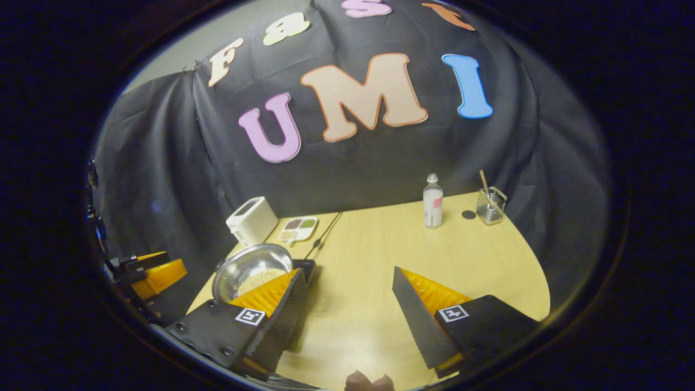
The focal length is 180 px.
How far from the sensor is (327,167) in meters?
0.661

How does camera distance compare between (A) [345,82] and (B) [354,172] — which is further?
(B) [354,172]

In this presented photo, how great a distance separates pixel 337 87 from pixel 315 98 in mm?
91

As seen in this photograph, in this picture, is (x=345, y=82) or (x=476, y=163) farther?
(x=476, y=163)

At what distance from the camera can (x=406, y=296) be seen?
106 mm

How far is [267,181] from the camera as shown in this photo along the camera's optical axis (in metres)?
0.697

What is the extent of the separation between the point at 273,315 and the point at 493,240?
0.579 m

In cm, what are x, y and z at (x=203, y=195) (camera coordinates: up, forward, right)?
(2.5, 67.2, -75.3)

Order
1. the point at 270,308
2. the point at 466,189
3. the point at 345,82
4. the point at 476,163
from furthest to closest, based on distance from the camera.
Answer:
the point at 466,189 > the point at 476,163 > the point at 345,82 > the point at 270,308

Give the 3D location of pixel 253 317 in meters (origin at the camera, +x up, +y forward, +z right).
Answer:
(-0.071, 0.062, -0.051)

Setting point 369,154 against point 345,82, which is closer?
point 345,82

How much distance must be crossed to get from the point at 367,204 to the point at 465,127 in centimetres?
53.2

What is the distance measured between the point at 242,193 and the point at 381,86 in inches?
31.31

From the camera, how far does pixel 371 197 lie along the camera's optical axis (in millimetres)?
714

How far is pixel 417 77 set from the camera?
401 mm

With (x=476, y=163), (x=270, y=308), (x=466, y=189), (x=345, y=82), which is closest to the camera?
(x=270, y=308)

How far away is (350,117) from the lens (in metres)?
0.532

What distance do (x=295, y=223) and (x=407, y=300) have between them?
708mm

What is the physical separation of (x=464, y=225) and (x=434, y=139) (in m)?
0.350

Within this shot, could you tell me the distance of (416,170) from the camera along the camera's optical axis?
2.006 feet

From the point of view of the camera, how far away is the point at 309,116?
54.8cm

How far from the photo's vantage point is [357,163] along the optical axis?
63.3 cm

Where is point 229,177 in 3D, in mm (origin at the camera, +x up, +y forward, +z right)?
(120, 691, -568)
